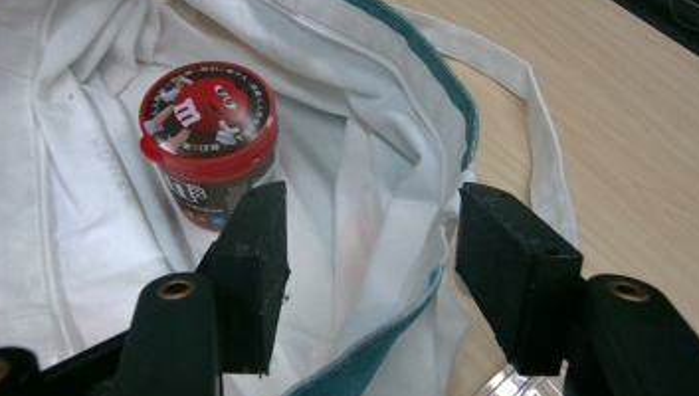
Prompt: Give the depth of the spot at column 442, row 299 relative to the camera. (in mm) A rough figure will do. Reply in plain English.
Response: I'd estimate 212 mm.

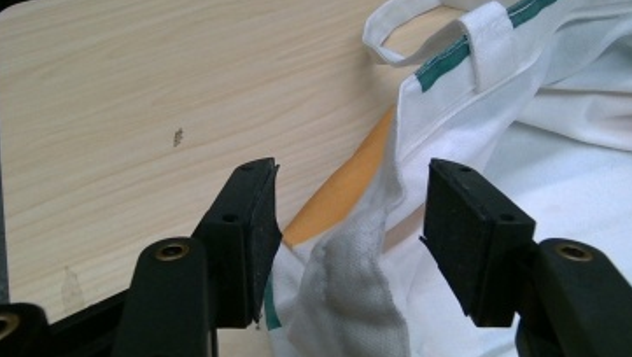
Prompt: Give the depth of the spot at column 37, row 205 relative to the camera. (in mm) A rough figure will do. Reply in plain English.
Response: I'd estimate 237 mm.

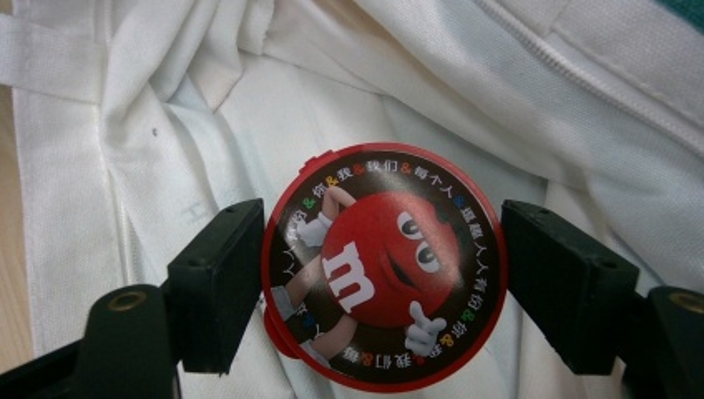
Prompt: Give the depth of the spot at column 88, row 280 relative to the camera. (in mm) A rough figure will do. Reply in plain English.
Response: I'd estimate 139 mm.

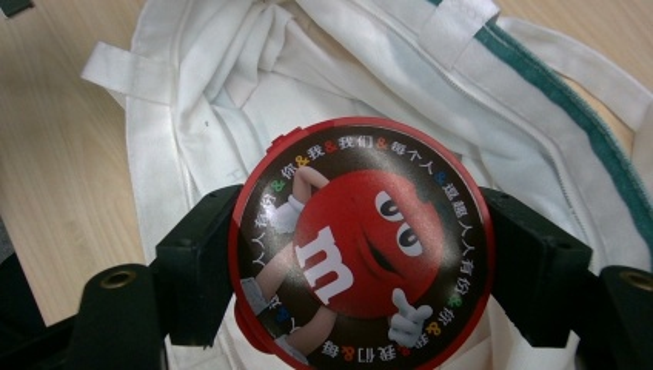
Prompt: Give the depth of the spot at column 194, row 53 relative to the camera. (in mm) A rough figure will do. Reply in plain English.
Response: I'd estimate 211 mm.

